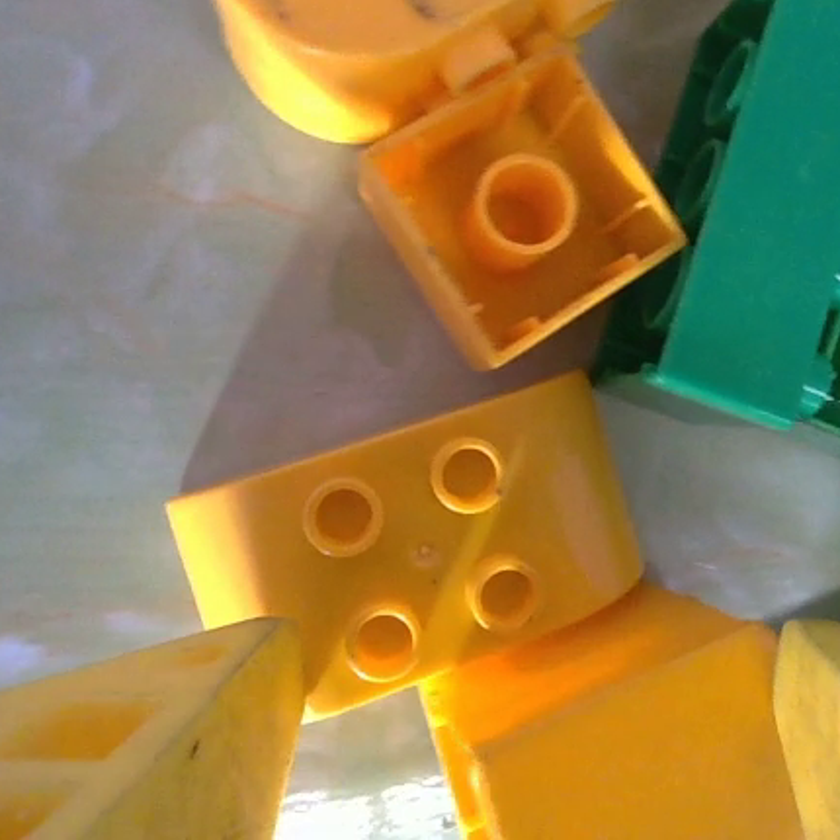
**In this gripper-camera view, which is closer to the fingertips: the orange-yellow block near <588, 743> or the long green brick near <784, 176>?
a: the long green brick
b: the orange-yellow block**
b

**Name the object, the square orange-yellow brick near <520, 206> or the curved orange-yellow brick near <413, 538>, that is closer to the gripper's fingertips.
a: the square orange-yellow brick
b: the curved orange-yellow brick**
b

